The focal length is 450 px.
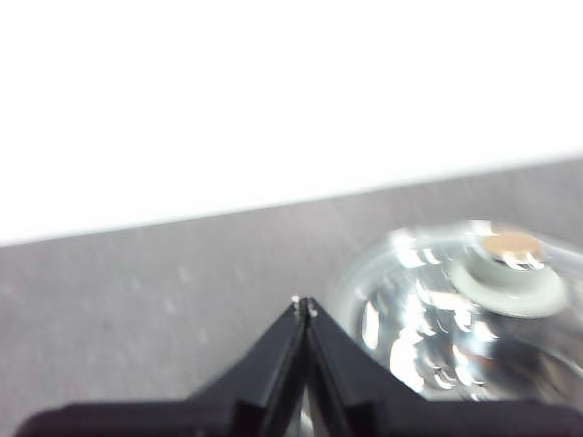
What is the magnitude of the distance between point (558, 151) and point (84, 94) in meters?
0.872

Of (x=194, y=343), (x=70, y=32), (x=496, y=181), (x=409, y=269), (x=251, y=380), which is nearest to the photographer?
(x=251, y=380)

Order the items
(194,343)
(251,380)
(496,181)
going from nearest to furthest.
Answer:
(251,380) < (194,343) < (496,181)

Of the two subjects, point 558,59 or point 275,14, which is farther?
point 558,59

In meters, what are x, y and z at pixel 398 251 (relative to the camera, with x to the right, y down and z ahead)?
(0.096, 0.030, 0.404)

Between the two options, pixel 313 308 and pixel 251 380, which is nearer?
pixel 251 380

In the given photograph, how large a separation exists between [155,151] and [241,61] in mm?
204

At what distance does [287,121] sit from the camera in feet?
2.600

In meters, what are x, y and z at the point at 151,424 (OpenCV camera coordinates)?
(-0.016, 0.024, 0.054)

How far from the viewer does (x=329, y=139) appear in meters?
0.825

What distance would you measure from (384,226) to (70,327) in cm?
45.2

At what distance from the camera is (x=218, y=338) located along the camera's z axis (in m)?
0.516

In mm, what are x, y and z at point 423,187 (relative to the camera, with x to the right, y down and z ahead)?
(237, -56, 810)

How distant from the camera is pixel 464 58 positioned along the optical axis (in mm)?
828

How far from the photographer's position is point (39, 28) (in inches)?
25.89

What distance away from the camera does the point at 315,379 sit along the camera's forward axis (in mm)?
100

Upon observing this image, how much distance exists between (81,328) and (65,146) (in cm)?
31.6

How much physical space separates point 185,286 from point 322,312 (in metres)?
0.522

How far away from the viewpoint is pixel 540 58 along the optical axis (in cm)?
86.3

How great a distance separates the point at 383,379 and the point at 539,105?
0.989m

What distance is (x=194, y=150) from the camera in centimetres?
77.3

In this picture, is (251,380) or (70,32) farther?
(70,32)

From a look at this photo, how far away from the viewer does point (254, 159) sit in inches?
31.66
